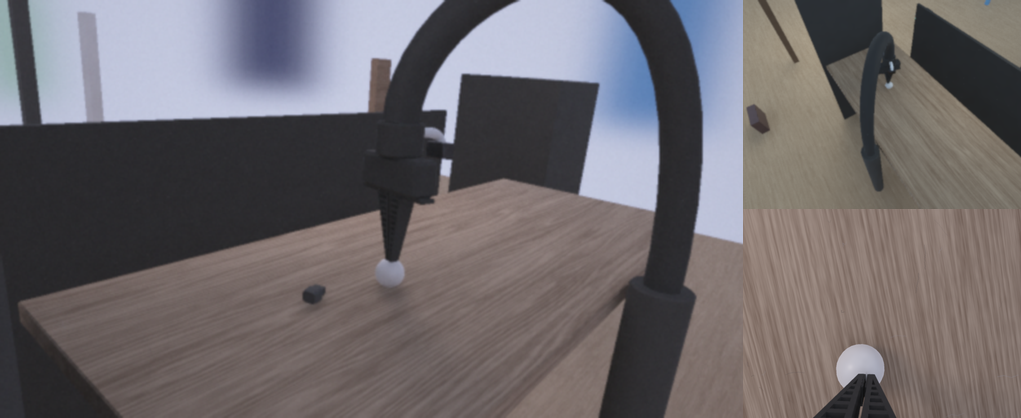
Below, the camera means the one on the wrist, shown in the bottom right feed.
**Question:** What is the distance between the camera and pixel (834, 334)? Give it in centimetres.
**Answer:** around 18.9cm

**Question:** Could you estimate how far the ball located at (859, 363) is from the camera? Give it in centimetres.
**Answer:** around 15.1cm

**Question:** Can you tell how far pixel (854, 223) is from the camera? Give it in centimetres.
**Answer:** around 18.2cm

